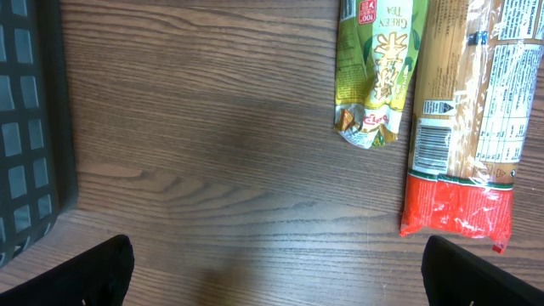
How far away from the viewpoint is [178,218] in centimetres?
30.5

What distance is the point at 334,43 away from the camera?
0.240m

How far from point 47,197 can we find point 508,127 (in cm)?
39.8

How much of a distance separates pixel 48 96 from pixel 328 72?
0.873 feet

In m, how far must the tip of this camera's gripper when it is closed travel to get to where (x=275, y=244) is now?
0.210

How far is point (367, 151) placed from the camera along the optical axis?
0.258 meters

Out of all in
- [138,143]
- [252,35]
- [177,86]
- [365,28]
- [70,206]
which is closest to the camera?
[365,28]

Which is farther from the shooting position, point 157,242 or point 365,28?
point 157,242

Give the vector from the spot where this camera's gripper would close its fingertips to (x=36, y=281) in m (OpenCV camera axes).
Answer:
(-0.056, -0.003, -0.030)

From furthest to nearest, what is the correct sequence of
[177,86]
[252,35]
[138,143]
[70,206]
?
[70,206], [138,143], [177,86], [252,35]

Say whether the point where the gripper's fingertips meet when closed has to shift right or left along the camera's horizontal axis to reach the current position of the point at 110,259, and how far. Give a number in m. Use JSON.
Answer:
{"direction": "left", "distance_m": 0.049}

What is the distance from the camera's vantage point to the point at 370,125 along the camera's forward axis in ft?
0.702

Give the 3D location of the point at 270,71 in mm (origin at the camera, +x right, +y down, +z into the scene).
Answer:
(-3, -76, 253)

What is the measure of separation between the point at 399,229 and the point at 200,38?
0.265 m

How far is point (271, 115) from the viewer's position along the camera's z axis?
0.263 m

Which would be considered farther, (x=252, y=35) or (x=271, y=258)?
(x=271, y=258)

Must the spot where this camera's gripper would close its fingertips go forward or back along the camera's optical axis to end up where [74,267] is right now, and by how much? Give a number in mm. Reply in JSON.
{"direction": "back", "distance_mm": 23}

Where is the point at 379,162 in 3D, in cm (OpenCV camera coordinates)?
(10.0, 0.8, 25.9)

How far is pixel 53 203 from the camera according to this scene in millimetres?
274

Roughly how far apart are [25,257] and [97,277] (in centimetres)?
39.7

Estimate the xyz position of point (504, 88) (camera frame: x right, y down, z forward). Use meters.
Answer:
(0.158, -0.045, 0.187)

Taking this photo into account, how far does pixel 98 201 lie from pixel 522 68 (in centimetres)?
40.8

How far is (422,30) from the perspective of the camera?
7.66 inches

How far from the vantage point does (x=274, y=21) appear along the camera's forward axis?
0.242 meters

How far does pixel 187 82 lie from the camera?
267 millimetres

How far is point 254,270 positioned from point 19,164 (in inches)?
9.52
